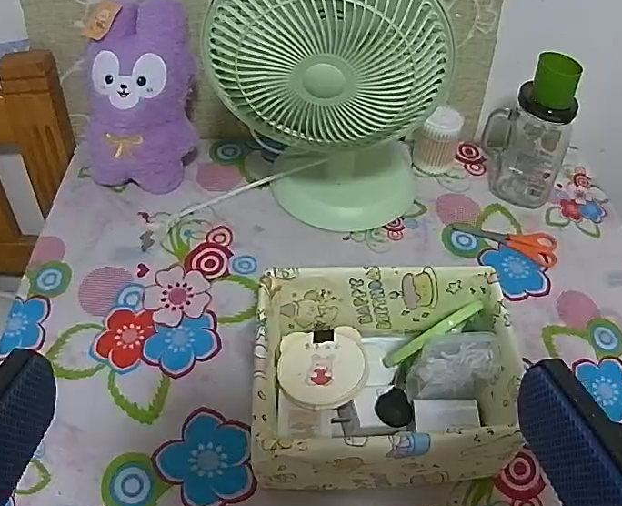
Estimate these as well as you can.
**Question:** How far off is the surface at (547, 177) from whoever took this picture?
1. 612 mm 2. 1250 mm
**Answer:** 1

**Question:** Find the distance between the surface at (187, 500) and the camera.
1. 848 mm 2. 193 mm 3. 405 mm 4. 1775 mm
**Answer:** 3

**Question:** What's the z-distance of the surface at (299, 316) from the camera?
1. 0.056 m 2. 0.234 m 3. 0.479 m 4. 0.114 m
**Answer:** 3

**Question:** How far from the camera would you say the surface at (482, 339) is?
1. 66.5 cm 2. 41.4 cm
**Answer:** 2

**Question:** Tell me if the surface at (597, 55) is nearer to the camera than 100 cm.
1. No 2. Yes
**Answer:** 2

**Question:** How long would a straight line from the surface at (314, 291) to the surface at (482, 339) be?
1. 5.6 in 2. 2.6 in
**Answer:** 1

